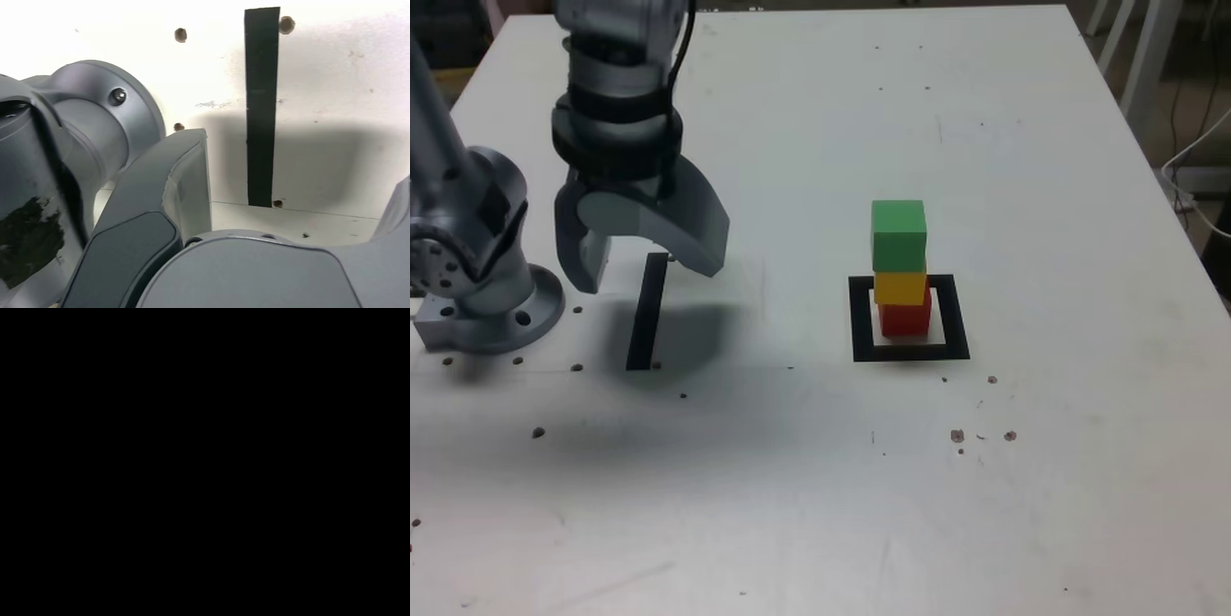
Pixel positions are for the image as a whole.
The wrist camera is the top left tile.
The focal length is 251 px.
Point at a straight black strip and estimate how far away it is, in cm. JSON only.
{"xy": [261, 109], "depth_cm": 17.2}
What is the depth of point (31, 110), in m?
0.11
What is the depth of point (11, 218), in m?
0.11
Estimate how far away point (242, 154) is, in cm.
19.4
